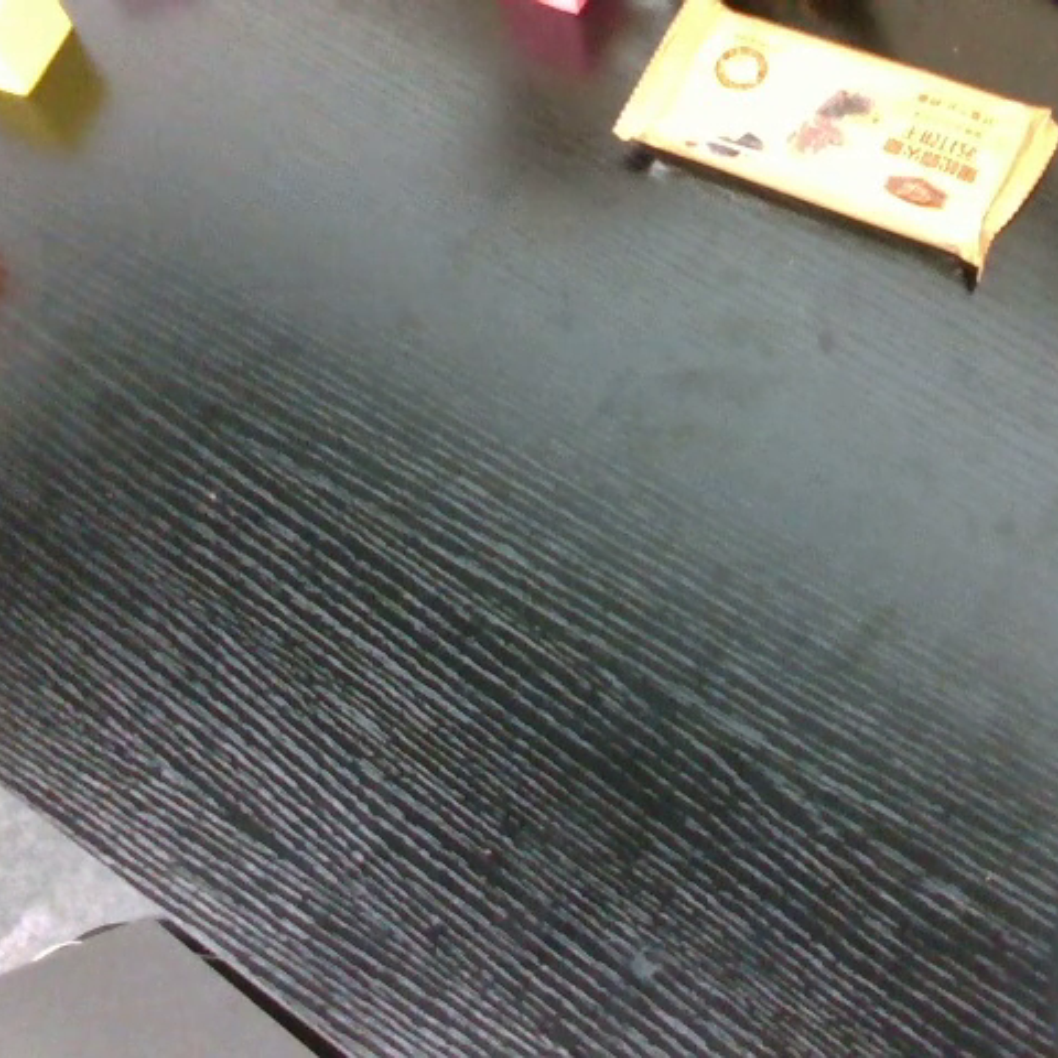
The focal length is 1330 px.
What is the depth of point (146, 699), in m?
0.420
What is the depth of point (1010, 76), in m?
0.478
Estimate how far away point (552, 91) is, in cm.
48.6
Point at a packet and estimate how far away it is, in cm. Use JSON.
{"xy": [889, 144], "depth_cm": 45.5}
